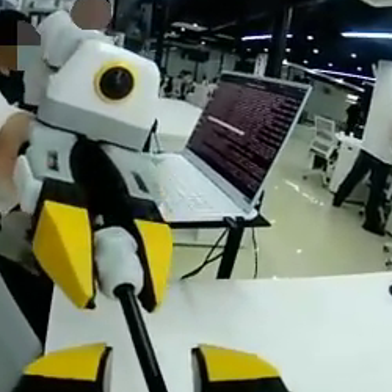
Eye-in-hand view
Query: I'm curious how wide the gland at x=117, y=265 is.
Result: 0.7 inches
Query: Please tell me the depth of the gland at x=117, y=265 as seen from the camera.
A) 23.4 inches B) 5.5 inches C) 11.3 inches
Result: B) 5.5 inches
